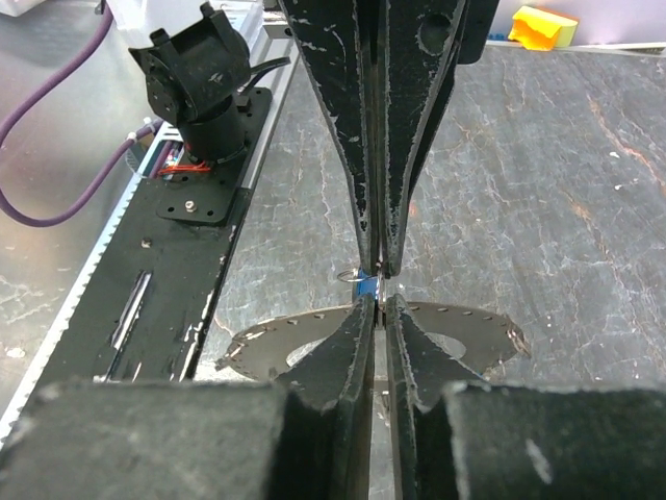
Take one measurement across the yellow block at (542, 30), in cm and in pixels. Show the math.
Physical size ≈ 8.2 cm
Edge pixels: (514, 23), (571, 39)
Apparent size = √((571 - 514)² + (39 - 23)²) = 59 px
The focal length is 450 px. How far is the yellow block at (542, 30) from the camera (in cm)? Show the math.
Depth = focal length · physical size / apparent size = 450 · 8.2 / 59 = 62.5 cm
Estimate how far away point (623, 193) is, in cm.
46.3
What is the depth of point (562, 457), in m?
0.031
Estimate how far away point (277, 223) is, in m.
0.442
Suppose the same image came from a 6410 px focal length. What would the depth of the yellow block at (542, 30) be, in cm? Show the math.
Depth = focal length · physical size / apparent size = 6410 · 8.2 / 59 = 890.9 cm
